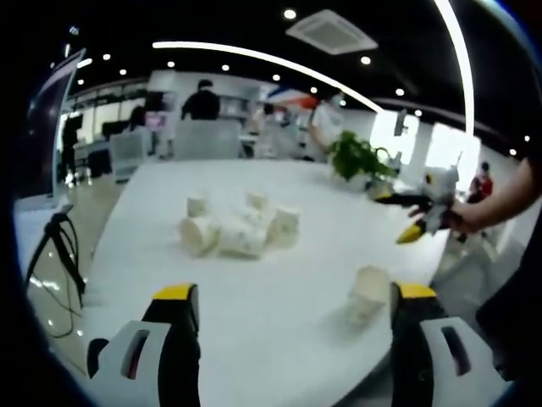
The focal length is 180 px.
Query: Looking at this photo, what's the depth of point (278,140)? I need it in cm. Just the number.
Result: 267.1
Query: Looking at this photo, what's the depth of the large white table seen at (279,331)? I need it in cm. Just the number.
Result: 21.1
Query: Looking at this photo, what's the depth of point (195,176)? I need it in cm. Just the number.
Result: 71.4
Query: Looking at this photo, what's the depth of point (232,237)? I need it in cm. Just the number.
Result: 31.2
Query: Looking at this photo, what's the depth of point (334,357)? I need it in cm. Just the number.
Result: 17.8
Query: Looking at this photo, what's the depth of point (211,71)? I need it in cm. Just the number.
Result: 333.8
